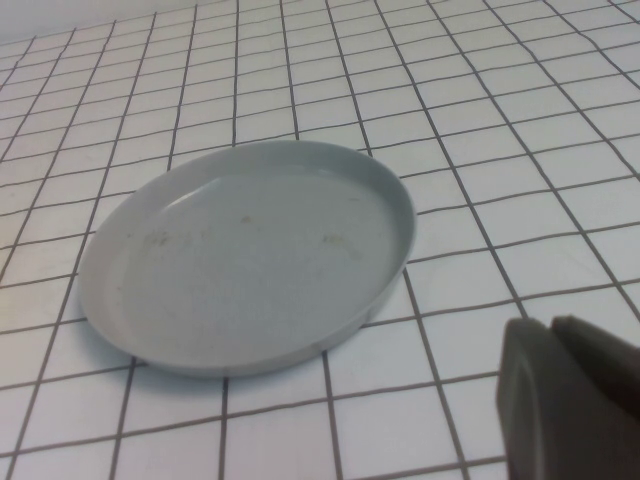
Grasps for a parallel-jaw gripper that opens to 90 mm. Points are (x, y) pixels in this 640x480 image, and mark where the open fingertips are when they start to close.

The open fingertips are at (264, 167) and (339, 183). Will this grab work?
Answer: No

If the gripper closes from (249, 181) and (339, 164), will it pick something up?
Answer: No

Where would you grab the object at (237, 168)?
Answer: [[63, 380], [161, 290]]

